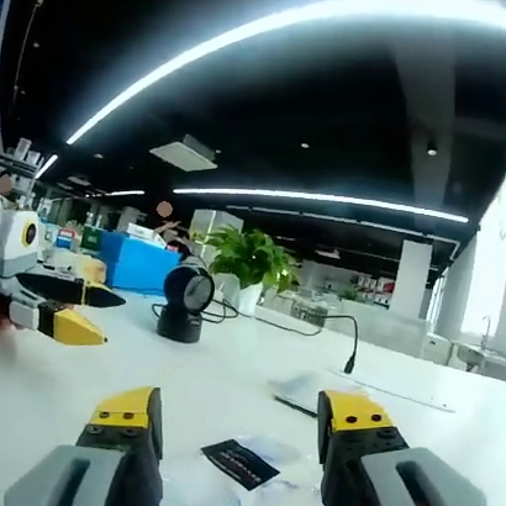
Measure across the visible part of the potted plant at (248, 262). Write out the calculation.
True span ≈ 26.6 cm
Opposite edges: (222, 228), (266, 286)
Apparent span = √((266 − 222)² + (286 − 228)²) = 73 px
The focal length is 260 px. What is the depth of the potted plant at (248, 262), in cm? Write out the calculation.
Distance = focal length × true span ÷ apparent span = 260 × 26.6 ÷ 73 = 94.7 cm
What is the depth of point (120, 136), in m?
3.864
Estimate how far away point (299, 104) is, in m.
2.397
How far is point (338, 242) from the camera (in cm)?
518.3
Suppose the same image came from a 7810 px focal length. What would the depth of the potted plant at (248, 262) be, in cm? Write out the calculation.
Distance = focal length × true span ÷ apparent span = 7810 × 26.6 ÷ 73 = 2845.8 cm
